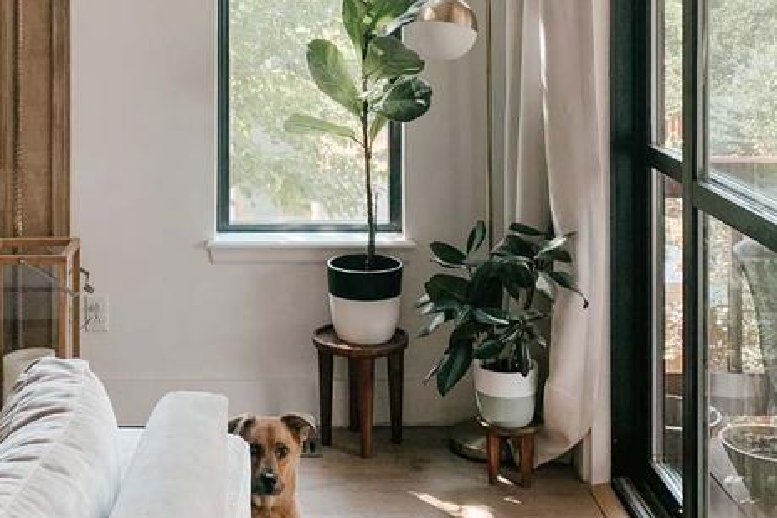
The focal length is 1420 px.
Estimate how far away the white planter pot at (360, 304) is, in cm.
422.3
